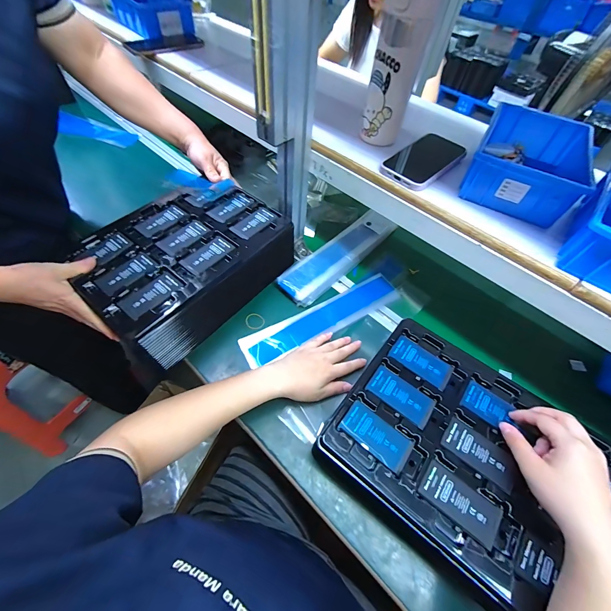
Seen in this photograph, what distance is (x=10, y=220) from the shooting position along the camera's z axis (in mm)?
524

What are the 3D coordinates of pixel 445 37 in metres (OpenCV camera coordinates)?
(0.264, -0.507, 0.558)

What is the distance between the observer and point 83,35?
49.3 centimetres

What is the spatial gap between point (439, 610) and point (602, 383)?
1.440ft

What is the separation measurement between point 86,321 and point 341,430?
1.357 ft

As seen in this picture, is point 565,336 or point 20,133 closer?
point 20,133

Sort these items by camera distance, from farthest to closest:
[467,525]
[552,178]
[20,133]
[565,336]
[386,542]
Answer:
[565,336], [20,133], [386,542], [552,178], [467,525]

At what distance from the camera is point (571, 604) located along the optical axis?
257 mm

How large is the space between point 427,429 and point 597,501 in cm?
15.4

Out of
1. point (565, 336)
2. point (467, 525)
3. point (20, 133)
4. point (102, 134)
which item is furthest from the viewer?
point (102, 134)

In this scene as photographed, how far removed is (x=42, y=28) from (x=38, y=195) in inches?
10.19

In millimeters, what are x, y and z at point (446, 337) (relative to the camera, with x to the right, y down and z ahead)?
(268, 62, 563)

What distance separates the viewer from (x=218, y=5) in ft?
2.588

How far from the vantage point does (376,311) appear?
57.5 centimetres

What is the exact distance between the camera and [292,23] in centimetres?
33.0

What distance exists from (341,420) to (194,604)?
215 millimetres

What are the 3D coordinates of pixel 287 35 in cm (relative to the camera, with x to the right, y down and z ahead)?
(-2.1, -30.5, 33.3)

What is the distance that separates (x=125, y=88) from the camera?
0.541 meters

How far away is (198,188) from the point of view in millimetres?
576

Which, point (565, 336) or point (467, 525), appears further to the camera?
point (565, 336)

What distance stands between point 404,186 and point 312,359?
0.943ft

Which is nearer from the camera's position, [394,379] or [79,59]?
[394,379]

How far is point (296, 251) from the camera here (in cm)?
63.0
